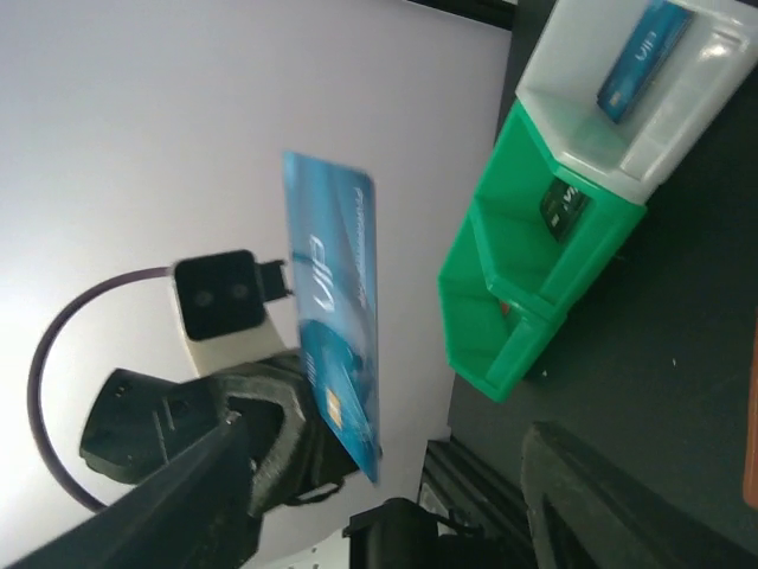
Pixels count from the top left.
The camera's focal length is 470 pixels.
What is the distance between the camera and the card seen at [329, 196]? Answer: Approx. 114 millimeters.
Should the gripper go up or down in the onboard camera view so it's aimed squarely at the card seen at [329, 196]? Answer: Up.
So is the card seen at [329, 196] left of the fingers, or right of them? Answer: Left.
